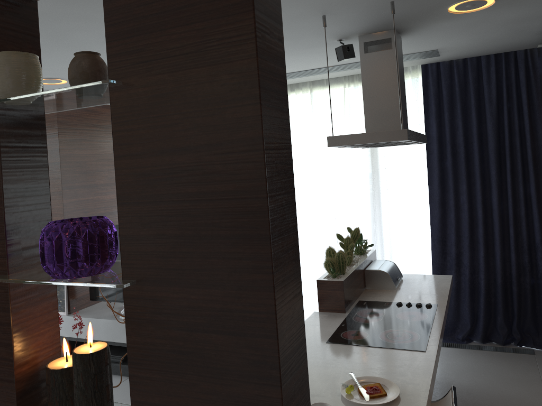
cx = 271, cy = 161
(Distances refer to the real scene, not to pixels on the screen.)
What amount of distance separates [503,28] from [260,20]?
3.13 metres

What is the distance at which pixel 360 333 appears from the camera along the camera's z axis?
8.42 ft

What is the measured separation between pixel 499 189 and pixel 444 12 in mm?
1970

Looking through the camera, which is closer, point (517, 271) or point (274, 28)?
point (274, 28)

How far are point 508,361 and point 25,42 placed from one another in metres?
4.16

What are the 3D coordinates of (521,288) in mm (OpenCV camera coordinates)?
(2179, 1108, 4073)

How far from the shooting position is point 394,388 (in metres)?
1.90

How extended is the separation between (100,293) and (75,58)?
12.9 feet

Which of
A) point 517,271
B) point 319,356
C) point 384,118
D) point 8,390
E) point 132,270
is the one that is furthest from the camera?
point 517,271

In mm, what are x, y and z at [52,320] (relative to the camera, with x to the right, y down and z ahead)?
(-451, 329, 964)

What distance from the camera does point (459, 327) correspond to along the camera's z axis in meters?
4.29

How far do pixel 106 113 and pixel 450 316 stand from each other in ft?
12.8

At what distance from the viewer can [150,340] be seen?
750 mm

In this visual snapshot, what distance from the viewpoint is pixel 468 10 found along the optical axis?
2771 mm

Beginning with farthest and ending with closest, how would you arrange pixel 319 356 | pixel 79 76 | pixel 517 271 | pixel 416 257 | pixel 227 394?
pixel 416 257 > pixel 517 271 > pixel 319 356 > pixel 79 76 > pixel 227 394

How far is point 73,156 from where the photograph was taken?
4427mm

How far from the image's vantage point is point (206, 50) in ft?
2.29

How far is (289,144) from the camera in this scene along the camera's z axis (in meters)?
0.75

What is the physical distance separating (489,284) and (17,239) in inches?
165

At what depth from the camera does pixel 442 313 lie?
2.80 meters

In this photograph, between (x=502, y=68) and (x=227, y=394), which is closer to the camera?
(x=227, y=394)

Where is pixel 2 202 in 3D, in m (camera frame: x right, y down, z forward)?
(-0.51, 0.08, 0.88)

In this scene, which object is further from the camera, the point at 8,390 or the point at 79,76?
the point at 8,390
